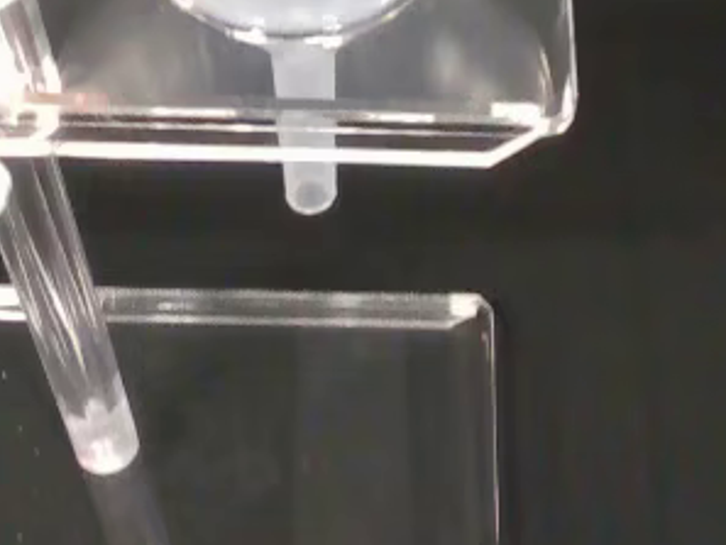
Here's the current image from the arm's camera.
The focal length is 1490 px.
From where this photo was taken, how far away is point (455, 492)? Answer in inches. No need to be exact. It's roughly 15 inches from the lens.
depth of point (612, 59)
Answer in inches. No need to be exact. It's about 18 inches away.
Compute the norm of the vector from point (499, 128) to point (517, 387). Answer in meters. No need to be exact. Around 0.19 meters, point to point.
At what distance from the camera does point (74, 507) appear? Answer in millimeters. It's roughly 379 millimeters from the lens.
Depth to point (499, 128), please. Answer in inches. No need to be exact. 8 inches.
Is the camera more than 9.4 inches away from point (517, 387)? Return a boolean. true
